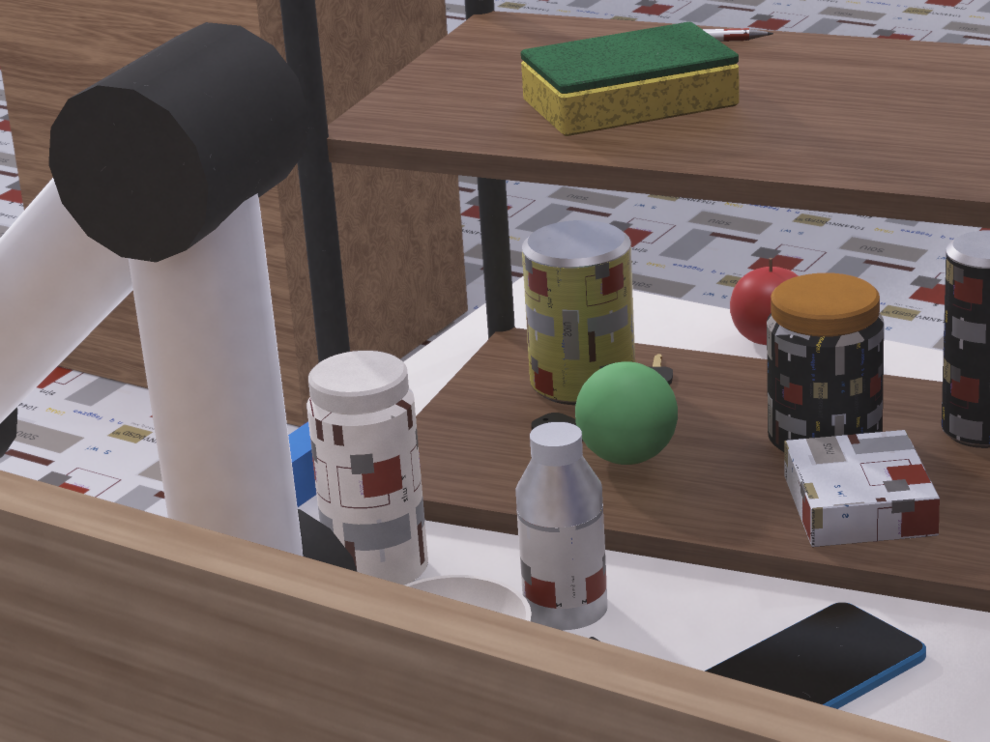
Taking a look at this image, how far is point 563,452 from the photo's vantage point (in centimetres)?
131.5

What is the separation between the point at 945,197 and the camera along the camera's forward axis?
124.4cm

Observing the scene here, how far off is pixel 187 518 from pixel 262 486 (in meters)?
0.037

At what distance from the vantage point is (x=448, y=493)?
1482mm

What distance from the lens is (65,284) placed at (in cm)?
100.6

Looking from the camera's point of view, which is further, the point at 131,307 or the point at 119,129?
the point at 131,307

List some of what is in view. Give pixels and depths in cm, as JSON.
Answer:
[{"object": "bottle", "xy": [561, 531], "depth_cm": 132.6}, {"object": "can", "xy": [576, 304], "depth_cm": 154.2}]

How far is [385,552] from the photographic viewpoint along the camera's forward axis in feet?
4.547

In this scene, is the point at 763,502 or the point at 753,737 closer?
the point at 753,737

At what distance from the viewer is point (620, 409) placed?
1461 millimetres

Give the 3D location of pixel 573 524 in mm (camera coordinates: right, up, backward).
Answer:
(45, -88, -1325)

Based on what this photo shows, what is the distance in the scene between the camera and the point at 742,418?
5.080ft

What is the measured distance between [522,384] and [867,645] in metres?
0.392

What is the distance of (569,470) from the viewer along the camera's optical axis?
4.336 feet

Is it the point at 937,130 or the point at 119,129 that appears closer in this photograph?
the point at 119,129

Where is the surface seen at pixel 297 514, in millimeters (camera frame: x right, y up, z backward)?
(-89, -65, -1040)

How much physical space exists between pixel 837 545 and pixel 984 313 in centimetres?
18.1

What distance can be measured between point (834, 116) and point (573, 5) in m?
3.897
